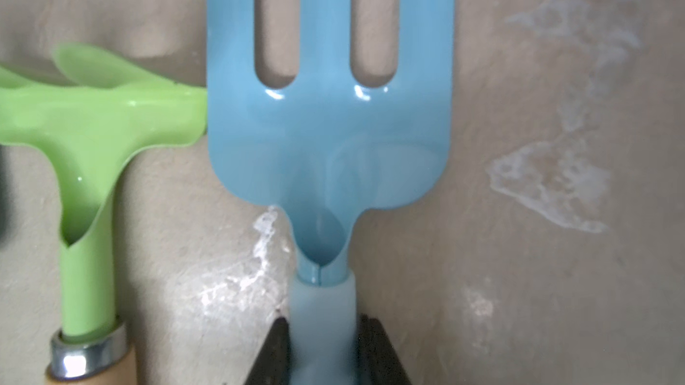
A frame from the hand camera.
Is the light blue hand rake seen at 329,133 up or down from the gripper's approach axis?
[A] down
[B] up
B
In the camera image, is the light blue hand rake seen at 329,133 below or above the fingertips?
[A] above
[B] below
A
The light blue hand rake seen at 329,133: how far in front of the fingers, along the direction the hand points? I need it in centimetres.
1.9 cm
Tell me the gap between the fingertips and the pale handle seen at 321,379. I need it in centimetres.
1.5 cm
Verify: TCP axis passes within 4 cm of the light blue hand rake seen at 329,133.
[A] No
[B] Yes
A
